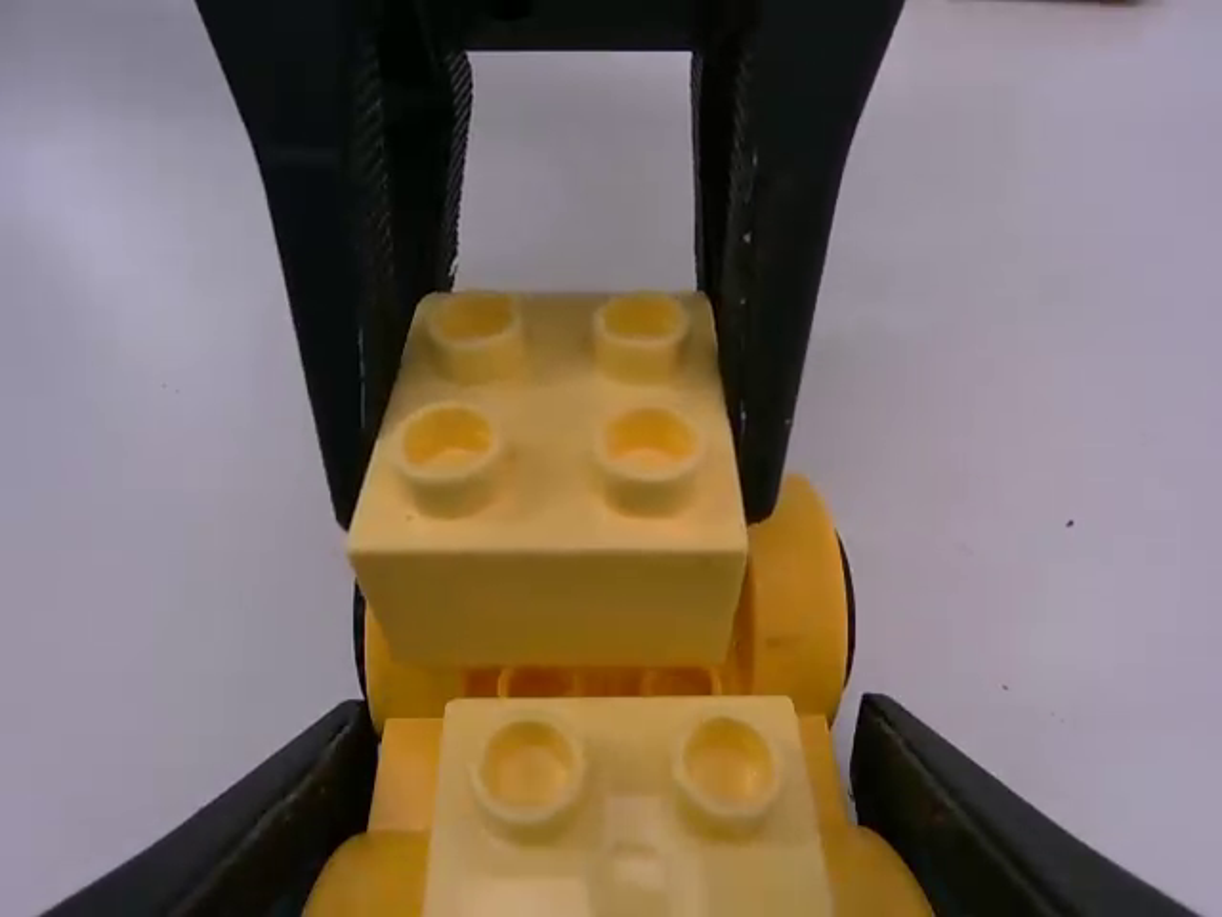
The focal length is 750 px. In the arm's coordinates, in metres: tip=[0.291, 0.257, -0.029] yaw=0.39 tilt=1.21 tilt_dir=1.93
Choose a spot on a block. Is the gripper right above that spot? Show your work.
Block: at (548, 516)
Going straight down, the gripper lands at: (618, 741)
Offset right in the image: about -0.009 m
Offset up in the image: about 0.004 m
Image right, in the arm's axes = (cos(yaw), sin(yaw)) = (cos(0.39), sin(0.39)) = (0.925, 0.380)
Image up, in the arm's axes = (-sin(yaw), cos(yaw)) = (-0.380, 0.925)
Move = offset right * image right + offset up * image up = -0.009 * (0.925, 0.380) + 0.004 * (-0.380, 0.925) = (-0.010, 0.000) m
New position = tip + move = (0.291, 0.257) + (-0.010, 0.000) = (0.281, 0.257) m
Length of the move = sqrt((-0.010)^2 + 0.000^2) = 0.010 m
Lined up (within 0.02 m)? 0.010 < 0.02, so yes
